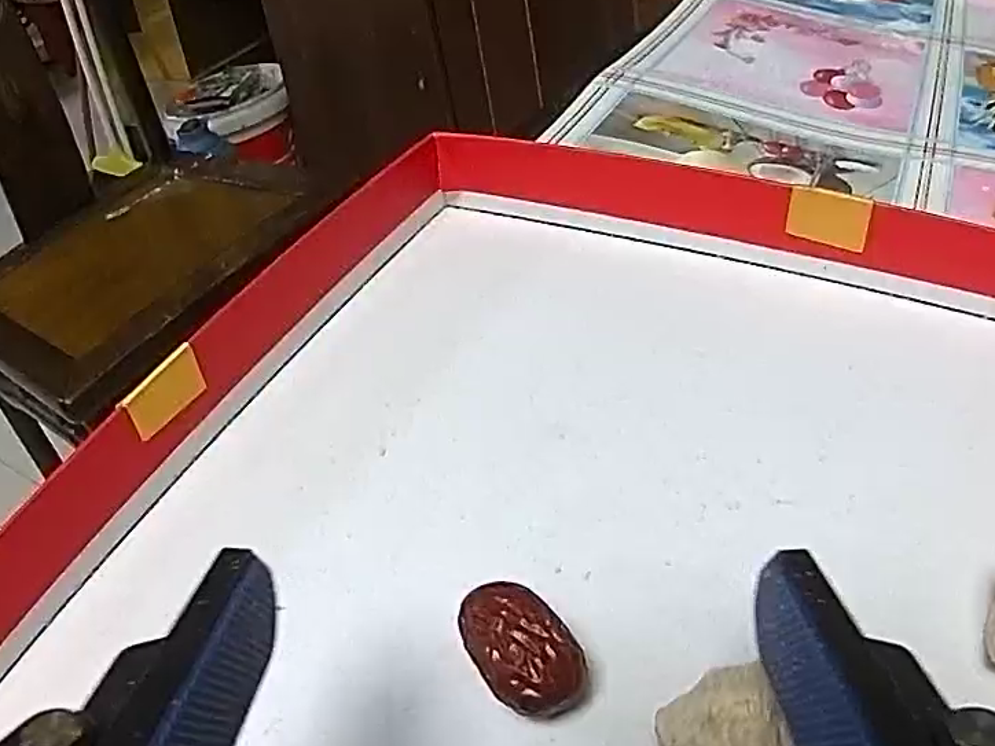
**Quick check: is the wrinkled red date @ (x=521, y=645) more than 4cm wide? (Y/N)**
N

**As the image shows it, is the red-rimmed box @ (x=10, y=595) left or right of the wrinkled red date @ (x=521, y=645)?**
left

